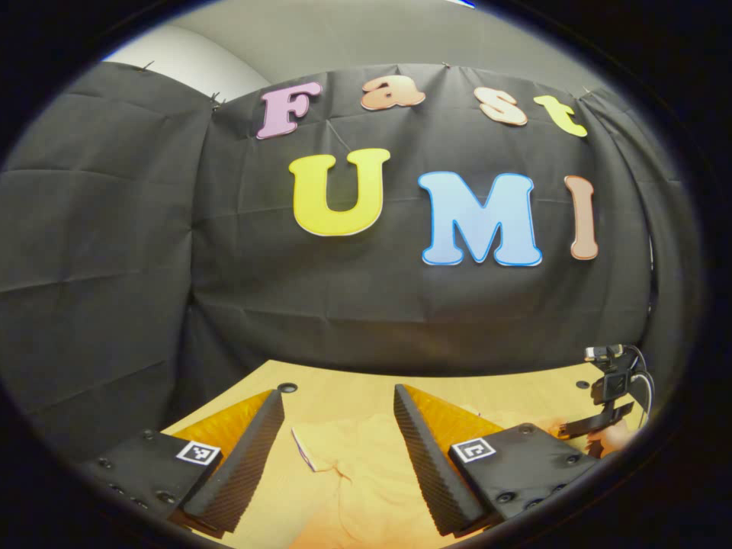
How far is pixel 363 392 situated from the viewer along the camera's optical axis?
588mm

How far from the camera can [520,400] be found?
46.2 cm

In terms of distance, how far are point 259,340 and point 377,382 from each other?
0.45m

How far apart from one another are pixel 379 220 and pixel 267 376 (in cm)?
63.4

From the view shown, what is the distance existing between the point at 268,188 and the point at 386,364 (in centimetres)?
78.4

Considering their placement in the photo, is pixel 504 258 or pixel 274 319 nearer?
pixel 504 258

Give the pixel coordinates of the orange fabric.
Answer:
(368, 473)

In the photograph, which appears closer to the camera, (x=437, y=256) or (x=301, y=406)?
(x=301, y=406)

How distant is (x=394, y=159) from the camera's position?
2.272ft

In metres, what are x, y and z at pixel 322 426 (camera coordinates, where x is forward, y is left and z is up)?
(0.431, 0.084, -0.378)

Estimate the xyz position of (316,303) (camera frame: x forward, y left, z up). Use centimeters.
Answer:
(74.3, 15.2, -10.1)

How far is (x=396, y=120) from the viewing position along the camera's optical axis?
68.1 cm

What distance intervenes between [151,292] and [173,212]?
0.38 metres

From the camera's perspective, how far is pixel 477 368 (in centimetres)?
64.8

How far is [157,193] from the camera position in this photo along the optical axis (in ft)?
2.10

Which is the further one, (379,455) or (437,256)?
(437,256)

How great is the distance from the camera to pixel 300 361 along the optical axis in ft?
2.49

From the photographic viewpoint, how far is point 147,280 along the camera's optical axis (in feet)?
2.03
